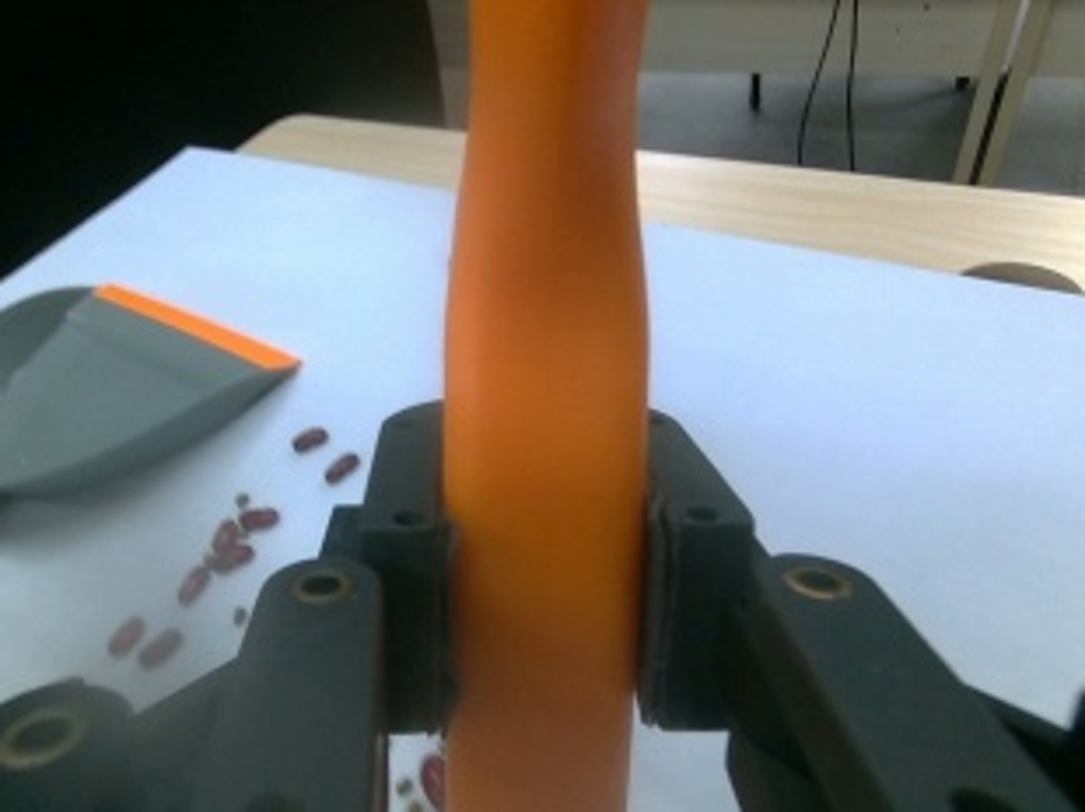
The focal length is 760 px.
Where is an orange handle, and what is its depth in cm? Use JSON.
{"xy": [544, 330], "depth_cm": 7.7}
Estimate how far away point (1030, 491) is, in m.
0.243
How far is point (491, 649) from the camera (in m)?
0.083
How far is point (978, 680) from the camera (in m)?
0.208
